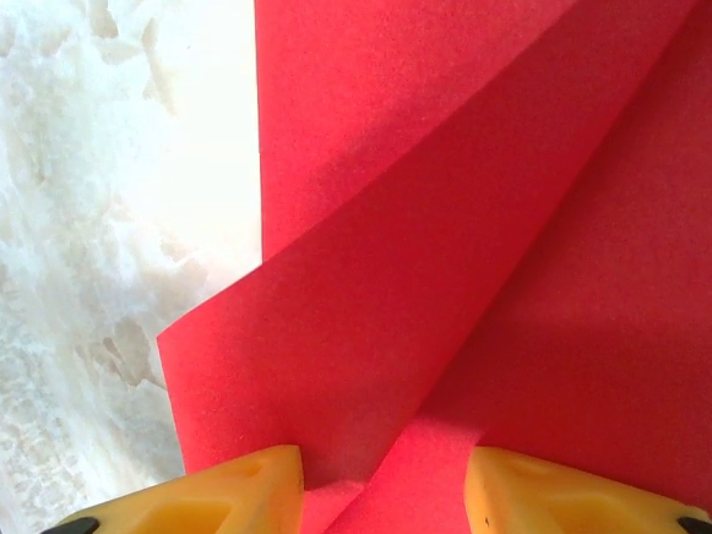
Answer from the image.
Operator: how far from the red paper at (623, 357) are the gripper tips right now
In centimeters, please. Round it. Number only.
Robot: 5
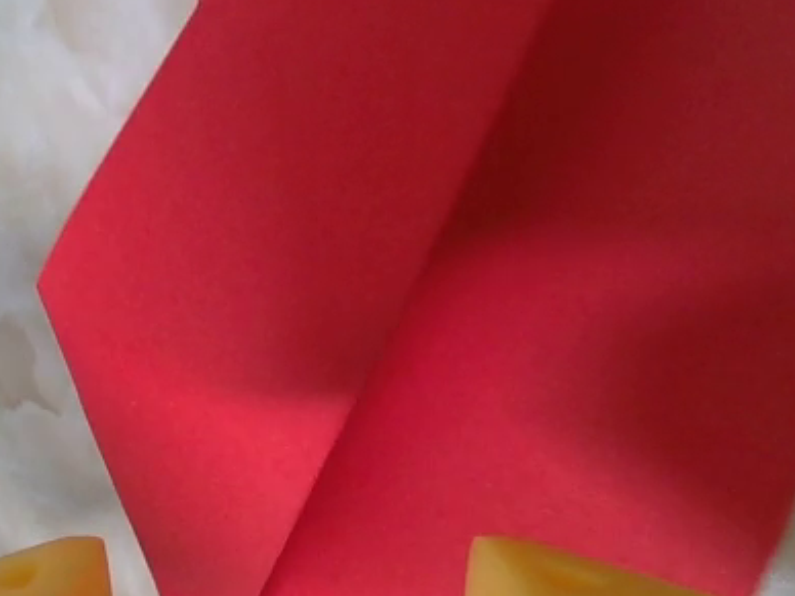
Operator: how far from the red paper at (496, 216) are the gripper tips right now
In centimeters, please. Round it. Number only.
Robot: 5
